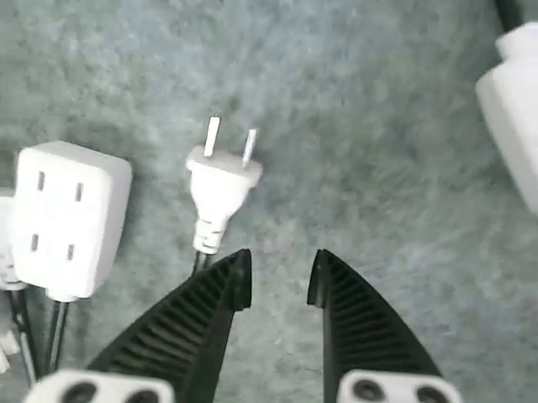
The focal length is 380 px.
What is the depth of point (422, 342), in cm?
16.7
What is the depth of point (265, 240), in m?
0.155
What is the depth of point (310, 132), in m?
0.141
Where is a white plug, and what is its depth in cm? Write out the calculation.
Pixel: (223, 178)
Edge pixels: (187, 167), (244, 200)
Apparent size = √((244 − 187)² + (200 − 167)²) = 66 px
Physical size ≈ 2.4 cm
Distance from the camera = focal length × physical size ÷ apparent size = 380 × 2.4 ÷ 66 = 13.8 cm
